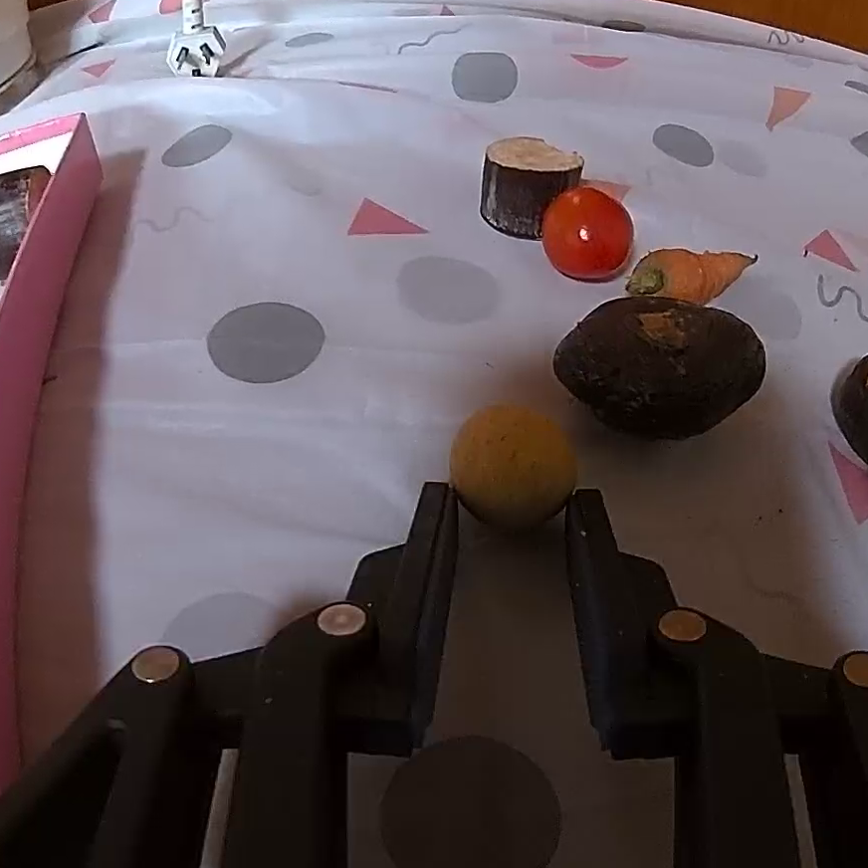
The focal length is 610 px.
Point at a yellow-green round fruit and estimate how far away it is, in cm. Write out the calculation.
Pixel: (515, 470)
Edge pixels: (476, 412), (547, 519)
Size in pixels = √((547 - 476)² + (519 - 412)²) = 128 px
True size ≈ 2.5 cm
Distance = focal length · true size / size in pixels = 610 · 2.5 / 128 = 11.9 cm
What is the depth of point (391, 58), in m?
0.27
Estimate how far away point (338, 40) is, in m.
0.32
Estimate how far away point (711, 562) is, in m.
0.12
